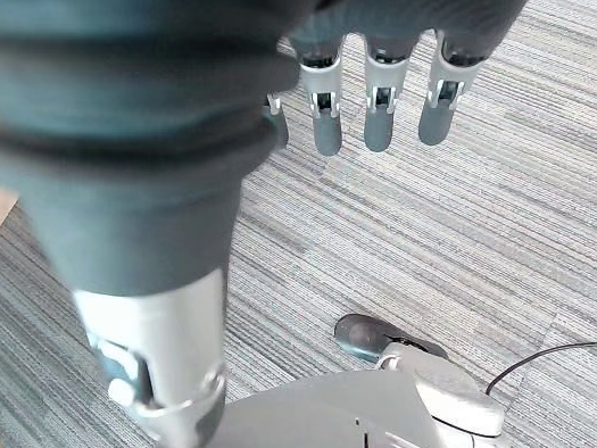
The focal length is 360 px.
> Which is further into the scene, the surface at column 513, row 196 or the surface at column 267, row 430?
the surface at column 513, row 196
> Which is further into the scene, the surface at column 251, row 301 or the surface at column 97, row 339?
the surface at column 251, row 301
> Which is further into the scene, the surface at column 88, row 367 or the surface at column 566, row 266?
the surface at column 88, row 367
